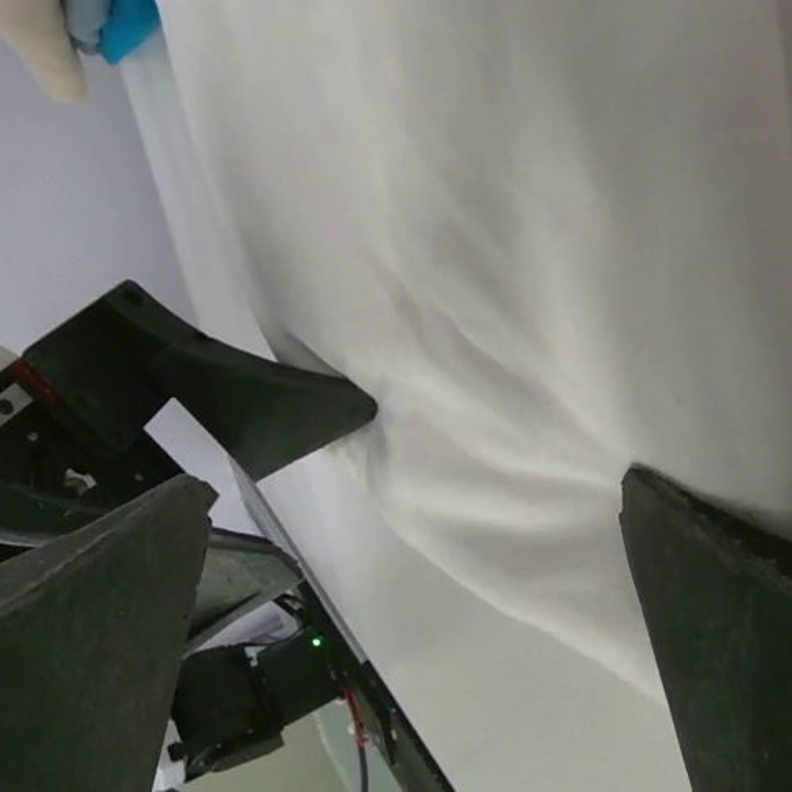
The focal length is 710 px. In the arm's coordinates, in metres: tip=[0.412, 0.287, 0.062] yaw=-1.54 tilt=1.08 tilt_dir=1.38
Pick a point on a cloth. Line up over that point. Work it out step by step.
Cloth: pixel (538, 249)
Spot straight below the gripper: (546, 428)
Error right in the image ≈ -0.008 m
Error up in the image ≈ 0.042 m
Image right, in the arm's axes = (cos(yaw), sin(yaw)) = (cos(-1.54), sin(-1.54)) = (0.031, -1.000)
Image up, in the arm's axes = (-sin(yaw), cos(yaw)) = (1.000, 0.031)
Move = error right × image right + error up × image up = -0.008 × (0.031, -1.000) + 0.042 × (1.000, 0.031) = (0.042, 0.009) m
New position = tip + move = (0.412, 0.287) + (0.042, 0.009) = (0.454, 0.296) m
Length of the move = √(0.042² + 0.009²) = 0.043 m
Lined up to begin with (within 0.02 m)? 0.043 ≥ 0.02, so no
